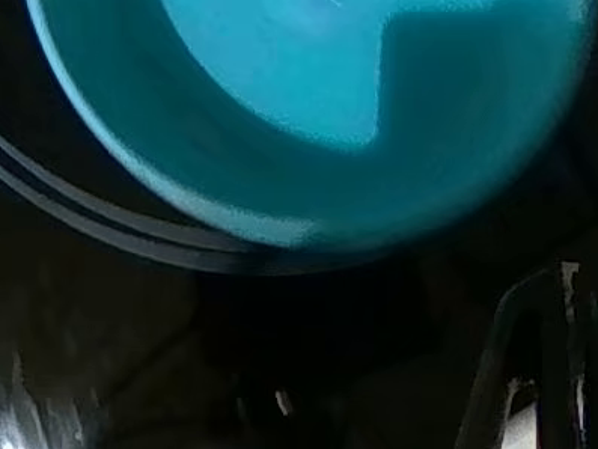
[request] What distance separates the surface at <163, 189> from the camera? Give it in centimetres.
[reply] 20.8 centimetres.
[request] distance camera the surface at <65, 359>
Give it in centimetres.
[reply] 25.9 centimetres.
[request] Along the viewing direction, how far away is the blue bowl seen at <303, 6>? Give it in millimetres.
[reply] 252 millimetres.
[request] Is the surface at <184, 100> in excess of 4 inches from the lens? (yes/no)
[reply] Yes.
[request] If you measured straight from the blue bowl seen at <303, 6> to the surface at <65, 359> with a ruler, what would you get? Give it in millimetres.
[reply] 106 millimetres.
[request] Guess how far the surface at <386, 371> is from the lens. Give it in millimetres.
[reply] 263 millimetres.
